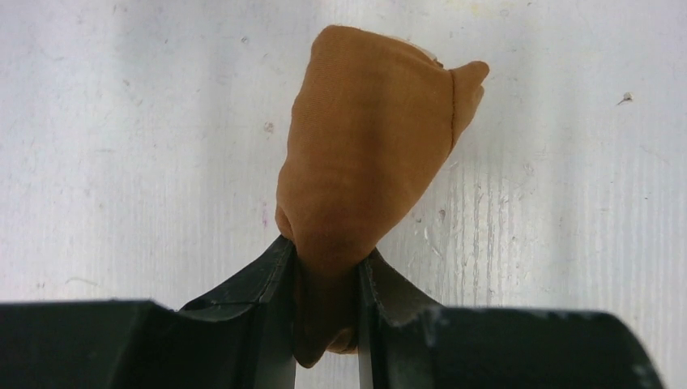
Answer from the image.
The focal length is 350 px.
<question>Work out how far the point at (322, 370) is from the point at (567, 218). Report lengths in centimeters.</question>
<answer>It comes to 13.0 centimeters.</answer>
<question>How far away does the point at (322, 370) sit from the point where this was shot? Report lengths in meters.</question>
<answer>Looks like 0.164 meters.</answer>
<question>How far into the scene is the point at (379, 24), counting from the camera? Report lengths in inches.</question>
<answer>Approximately 6.2 inches.</answer>
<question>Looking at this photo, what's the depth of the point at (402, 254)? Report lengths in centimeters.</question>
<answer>Somewhere near 15.9 centimeters.</answer>
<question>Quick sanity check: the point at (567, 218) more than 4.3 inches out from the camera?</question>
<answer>Yes</answer>
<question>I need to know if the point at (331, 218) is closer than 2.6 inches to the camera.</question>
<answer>No</answer>
